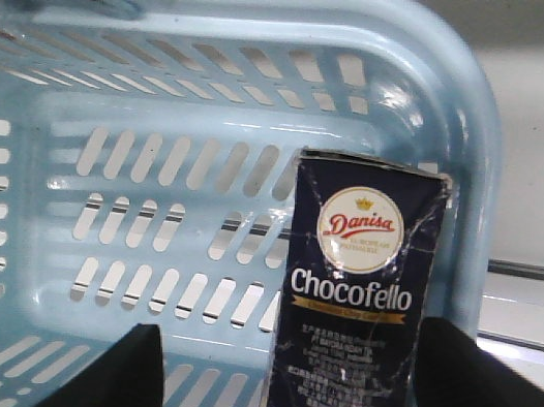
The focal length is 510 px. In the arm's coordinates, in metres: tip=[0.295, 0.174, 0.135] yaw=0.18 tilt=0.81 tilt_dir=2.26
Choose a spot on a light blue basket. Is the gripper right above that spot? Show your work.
Light blue basket: pixel (128, 133)
Where the gripper would land: (327, 364)
Offset right in the image ≈ -0.155 m
Offset up in the image ≈ 0.142 m
Image right, in the arm's axes = (cos(yaw), sin(yaw)) = (cos(0.18), sin(0.18)) = (0.984, 0.179)
Image up, in the arm's axes = (-sin(yaw), cos(yaw)) = (-0.179, 0.984)
Move = offset right · image right + offset up · image up = -0.155 · (0.984, 0.179) + 0.142 · (-0.179, 0.984) = (-0.178, 0.112) m
Target = tip + move = (0.295, 0.174) + (-0.178, 0.112) = (0.117, 0.286) m
Length of the move = √((-0.178)² + 0.112²) = 0.210 m
Lined up (within 0.02 m)? 0.210 ≥ 0.02, so no
